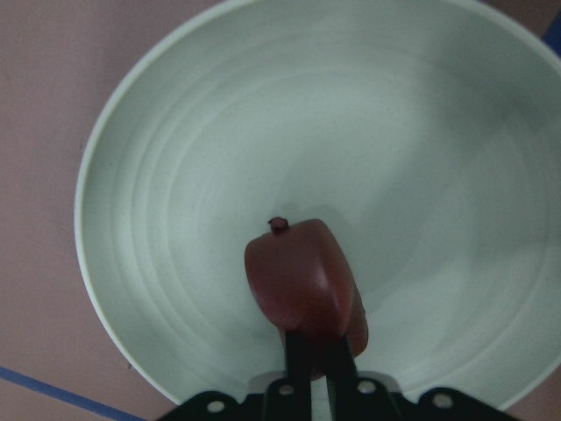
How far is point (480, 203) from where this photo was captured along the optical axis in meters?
0.159

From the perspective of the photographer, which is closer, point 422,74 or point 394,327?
point 422,74

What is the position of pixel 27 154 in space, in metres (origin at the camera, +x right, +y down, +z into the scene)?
(-0.108, -0.024, 0.172)

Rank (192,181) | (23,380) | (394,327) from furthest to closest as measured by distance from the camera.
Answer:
(23,380), (394,327), (192,181)

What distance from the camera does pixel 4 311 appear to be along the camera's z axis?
0.210 meters

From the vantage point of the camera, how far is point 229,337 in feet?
0.644

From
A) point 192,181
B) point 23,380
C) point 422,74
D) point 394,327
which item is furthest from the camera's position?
point 23,380

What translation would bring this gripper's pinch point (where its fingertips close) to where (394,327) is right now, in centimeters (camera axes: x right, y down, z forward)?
(3.9, -0.4, 2.8)

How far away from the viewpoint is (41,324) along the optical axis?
0.212 metres

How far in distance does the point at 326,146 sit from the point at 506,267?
0.294 ft

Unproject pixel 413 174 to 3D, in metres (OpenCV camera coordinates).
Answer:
(0.051, -0.014, 0.158)

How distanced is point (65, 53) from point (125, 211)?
0.063 m

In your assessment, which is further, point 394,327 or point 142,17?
point 394,327

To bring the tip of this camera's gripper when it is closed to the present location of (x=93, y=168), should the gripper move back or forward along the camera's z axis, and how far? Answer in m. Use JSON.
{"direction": "back", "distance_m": 0.020}

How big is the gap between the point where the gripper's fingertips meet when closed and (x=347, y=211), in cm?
6.0

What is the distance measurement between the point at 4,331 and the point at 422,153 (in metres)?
0.228

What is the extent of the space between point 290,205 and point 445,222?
0.063 metres

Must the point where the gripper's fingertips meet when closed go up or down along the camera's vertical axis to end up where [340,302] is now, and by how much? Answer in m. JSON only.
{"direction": "up", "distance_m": 0.027}

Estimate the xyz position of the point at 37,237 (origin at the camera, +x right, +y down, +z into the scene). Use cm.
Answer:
(-11.4, 1.2, 18.9)

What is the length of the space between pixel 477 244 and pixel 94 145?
5.90 inches

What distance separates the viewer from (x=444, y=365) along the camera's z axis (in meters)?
0.187

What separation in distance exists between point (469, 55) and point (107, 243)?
14.5 centimetres

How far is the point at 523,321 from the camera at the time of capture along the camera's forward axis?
0.551 ft

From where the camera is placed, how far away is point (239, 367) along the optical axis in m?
0.200

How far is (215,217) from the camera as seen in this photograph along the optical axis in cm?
17.1

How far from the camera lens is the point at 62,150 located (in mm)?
170

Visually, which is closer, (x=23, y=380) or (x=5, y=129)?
(x=5, y=129)
